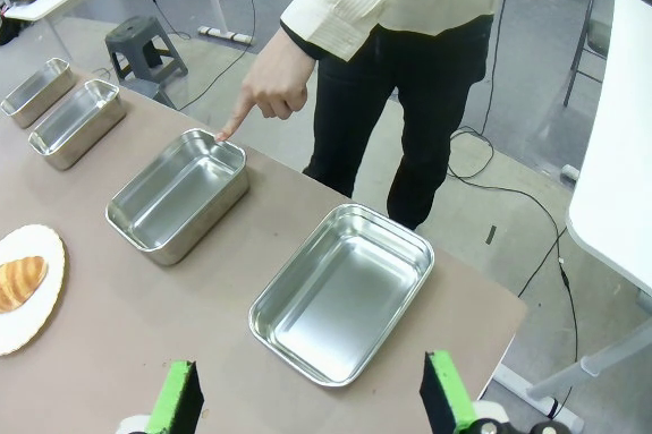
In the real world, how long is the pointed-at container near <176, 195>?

19.1 centimetres

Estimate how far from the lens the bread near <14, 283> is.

50.2 centimetres

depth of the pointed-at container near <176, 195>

57.0 centimetres

